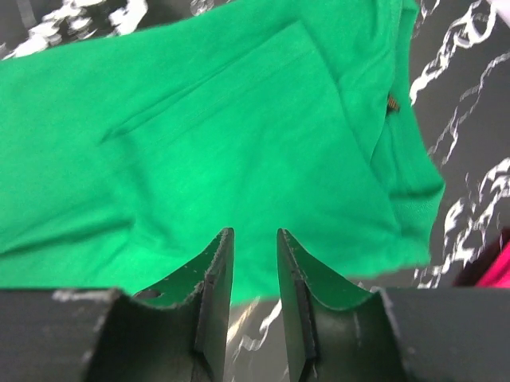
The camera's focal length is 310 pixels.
(1) how much distance between gripper fingers and the green t-shirt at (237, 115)
Solution: 11 cm.
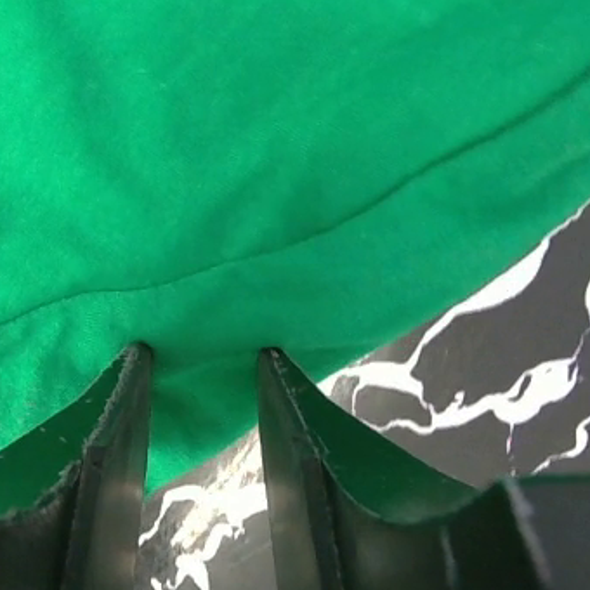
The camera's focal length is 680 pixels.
(2) how much distance between gripper fingers and the green t-shirt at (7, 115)
Solution: 6 cm.
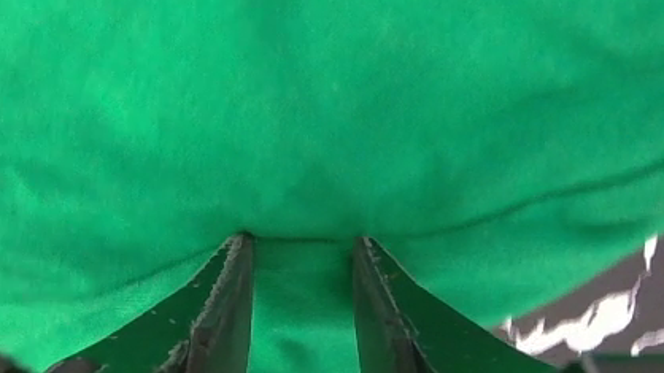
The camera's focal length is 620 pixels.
(3) how much distance between gripper fingers and the green t-shirt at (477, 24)
Solution: 7 cm.
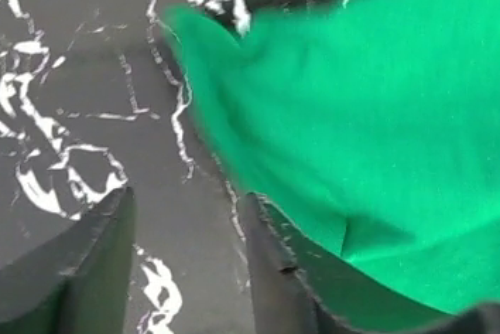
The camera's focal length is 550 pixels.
(4) how much distance between gripper fingers and the green cloth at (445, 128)
Solution: 11 cm.
